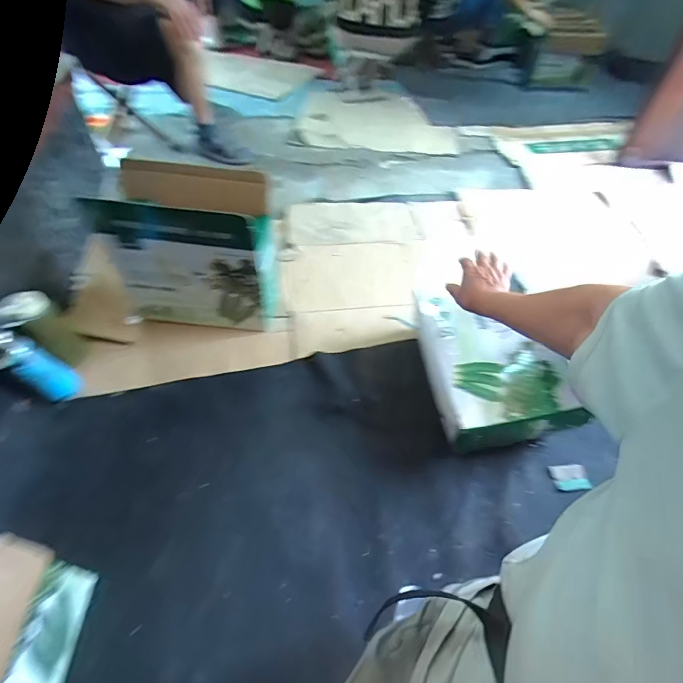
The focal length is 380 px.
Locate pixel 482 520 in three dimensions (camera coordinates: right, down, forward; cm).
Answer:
(26.5, 33.7, 71.8)

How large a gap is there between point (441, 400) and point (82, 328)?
0.852 meters

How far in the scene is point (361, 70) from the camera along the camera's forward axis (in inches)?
66.44

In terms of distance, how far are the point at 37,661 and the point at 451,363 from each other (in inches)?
30.52

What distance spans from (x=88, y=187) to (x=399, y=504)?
1.196m

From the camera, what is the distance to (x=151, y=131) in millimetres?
1391

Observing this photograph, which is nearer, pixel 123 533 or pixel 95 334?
pixel 123 533

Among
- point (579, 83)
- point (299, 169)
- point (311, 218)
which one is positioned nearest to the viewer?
point (311, 218)

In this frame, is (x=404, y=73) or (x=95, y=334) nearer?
(x=95, y=334)

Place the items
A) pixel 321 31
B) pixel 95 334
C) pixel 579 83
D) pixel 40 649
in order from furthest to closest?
pixel 579 83, pixel 321 31, pixel 95 334, pixel 40 649

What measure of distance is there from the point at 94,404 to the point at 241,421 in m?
0.323

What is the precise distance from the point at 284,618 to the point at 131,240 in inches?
29.62

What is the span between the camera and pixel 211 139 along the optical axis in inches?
54.24

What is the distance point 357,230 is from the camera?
4.159 ft

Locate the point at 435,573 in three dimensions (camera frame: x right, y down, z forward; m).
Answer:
(0.164, 0.403, 0.665)

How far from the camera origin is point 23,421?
2.544 ft

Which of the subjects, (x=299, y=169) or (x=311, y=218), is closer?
(x=311, y=218)

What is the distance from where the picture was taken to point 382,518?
0.710m

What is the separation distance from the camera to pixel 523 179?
59.74 inches

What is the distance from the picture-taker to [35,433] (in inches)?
30.27

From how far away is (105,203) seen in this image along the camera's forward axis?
2.330ft

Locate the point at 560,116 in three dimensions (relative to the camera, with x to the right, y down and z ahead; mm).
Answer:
(1072, -1101, 1867)

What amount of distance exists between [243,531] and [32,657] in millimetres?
304
